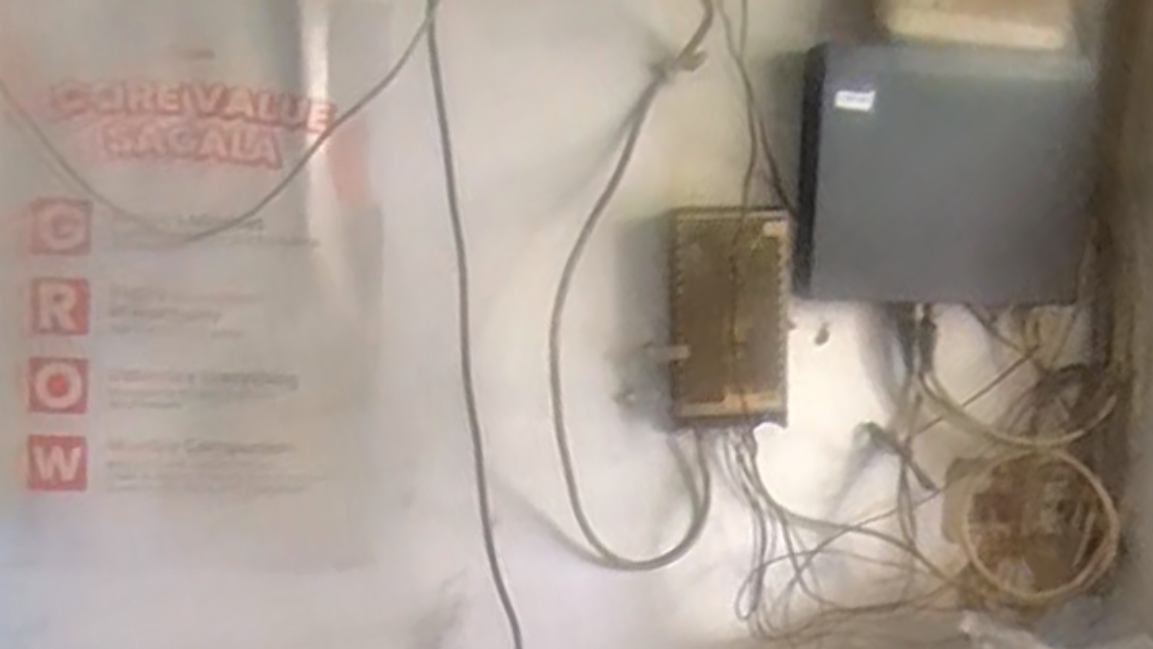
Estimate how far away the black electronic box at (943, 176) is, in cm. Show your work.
Opposite edges: (798, 176), (1089, 176)
Actual span ≈ 26.4 cm
Apparent span = 1089 − 798 = 291 px
Focal length ≈ 1100 px
Distance from the camera = focal length × actual span / apparent span = 1100 × 26.4 / 291 = 99.8 cm
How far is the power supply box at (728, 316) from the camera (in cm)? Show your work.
Opposite edges: (727, 206), (727, 426)
Actual span ≈ 19.5 cm
Apparent span = 426 − 206 = 220 px
Distance from the camera = focal length × actual span / apparent span = 1100 × 19.5 / 220 = 97.5 cm
